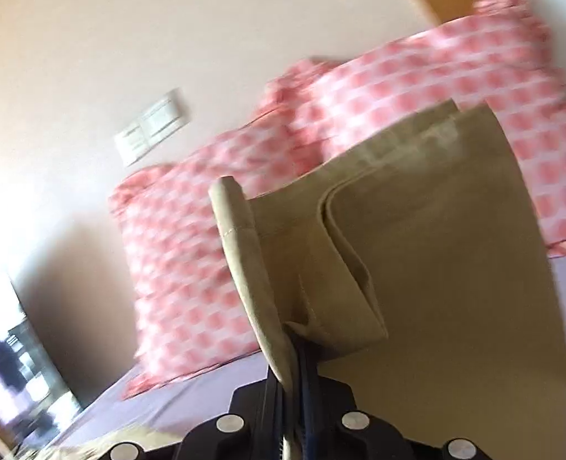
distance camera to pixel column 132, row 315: 870 millimeters
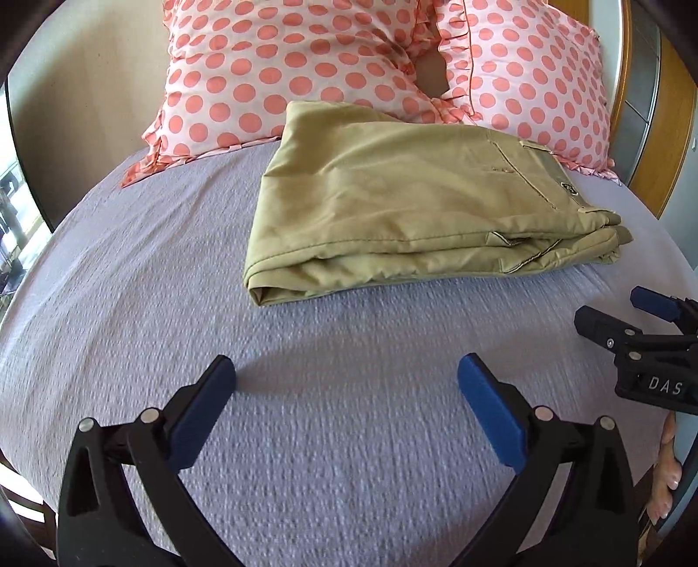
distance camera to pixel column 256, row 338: 127 millimeters
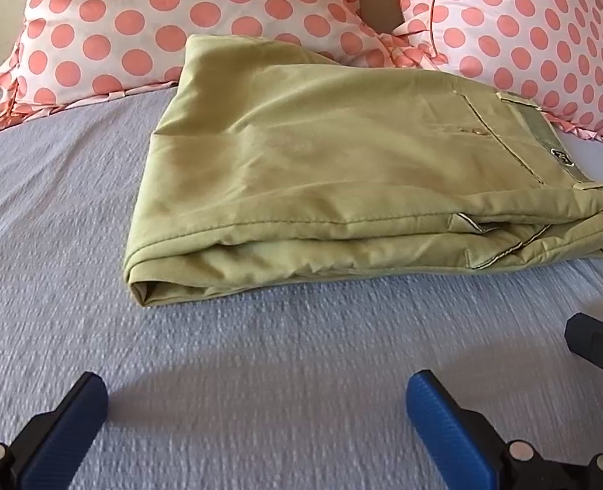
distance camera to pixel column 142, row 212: 142 millimeters
